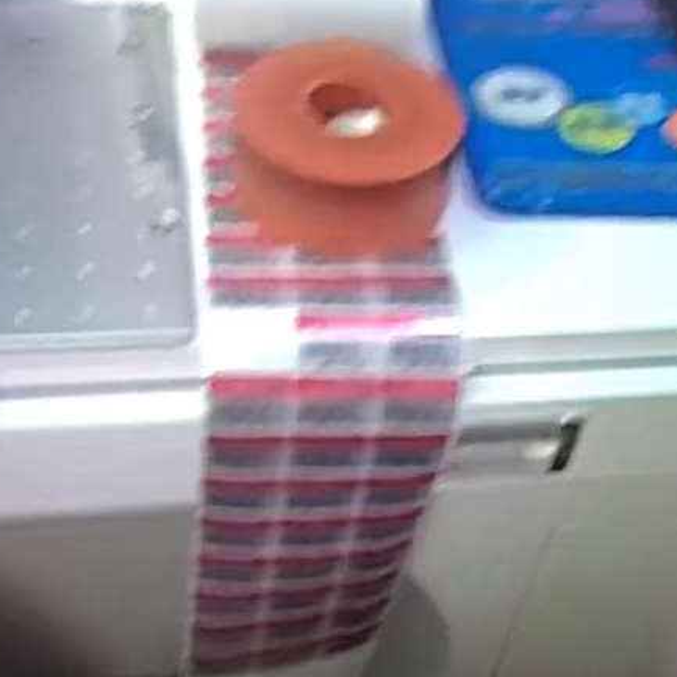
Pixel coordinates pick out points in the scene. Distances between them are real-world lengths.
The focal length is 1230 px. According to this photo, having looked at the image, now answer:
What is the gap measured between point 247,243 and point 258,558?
147mm

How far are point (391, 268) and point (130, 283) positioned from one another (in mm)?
113

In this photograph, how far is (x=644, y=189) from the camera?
58.9 cm

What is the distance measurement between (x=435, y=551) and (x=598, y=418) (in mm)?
119

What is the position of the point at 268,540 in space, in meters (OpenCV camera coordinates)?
(-0.032, 0.092, 0.561)

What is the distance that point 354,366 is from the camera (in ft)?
1.669

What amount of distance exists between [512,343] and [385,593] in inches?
6.67

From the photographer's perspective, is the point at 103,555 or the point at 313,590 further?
the point at 103,555

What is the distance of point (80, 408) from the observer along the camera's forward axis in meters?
0.511

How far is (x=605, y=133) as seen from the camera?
2.026ft

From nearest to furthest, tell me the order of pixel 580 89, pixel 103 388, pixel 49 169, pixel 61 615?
pixel 103 388 < pixel 49 169 < pixel 580 89 < pixel 61 615

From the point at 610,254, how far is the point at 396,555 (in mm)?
173

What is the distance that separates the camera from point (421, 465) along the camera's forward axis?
0.539 m

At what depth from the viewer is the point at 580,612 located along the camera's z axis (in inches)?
27.37

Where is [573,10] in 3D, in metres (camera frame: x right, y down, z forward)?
(0.130, -0.182, 0.697)

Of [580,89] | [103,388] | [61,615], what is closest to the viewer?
[103,388]

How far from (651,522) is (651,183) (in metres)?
0.177

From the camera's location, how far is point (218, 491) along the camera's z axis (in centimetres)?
53.2

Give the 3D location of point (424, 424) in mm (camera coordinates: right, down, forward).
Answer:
(36, 37, 523)

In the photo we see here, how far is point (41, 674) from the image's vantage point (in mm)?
1085

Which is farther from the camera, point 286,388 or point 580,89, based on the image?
point 580,89

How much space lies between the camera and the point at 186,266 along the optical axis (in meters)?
0.523

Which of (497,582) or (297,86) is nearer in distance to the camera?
(297,86)
